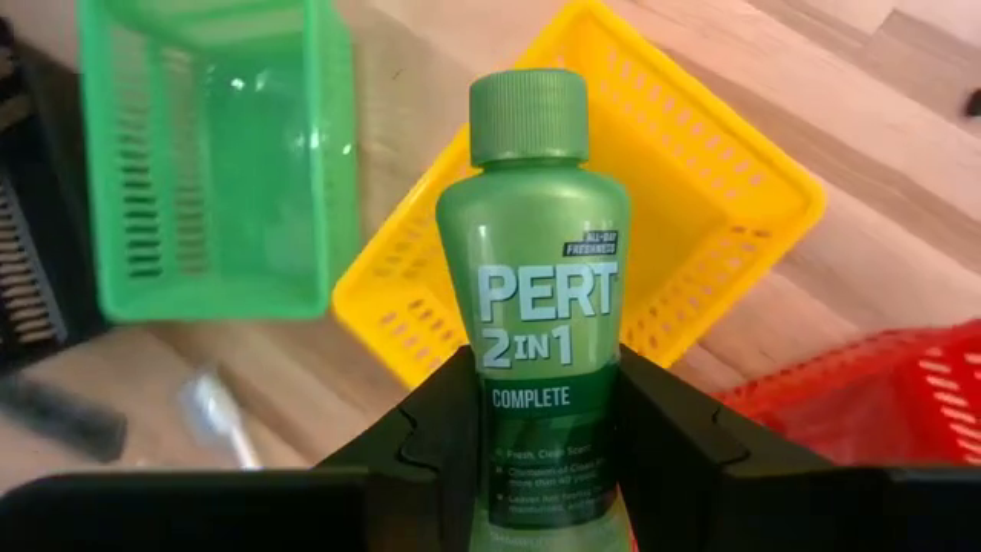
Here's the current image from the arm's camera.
The red basket at 877,404 sits toward which compass direction, east or west, if this photo was taken with the camera level and looking north?
Answer:
east
Does the right side of the frame lie nearer to the red basket at 877,404 than the left side does?
Answer:
yes
